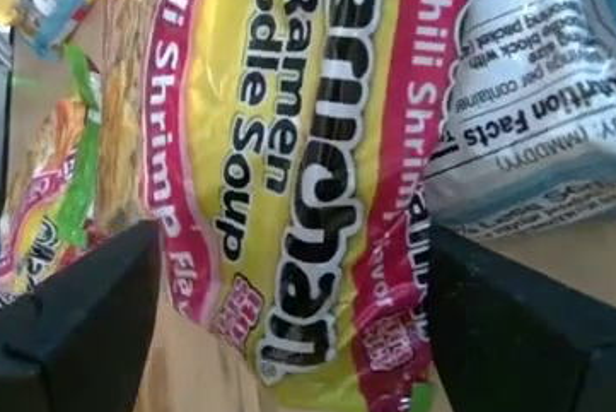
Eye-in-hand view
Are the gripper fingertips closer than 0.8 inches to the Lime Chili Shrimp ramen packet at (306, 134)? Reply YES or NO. NO.
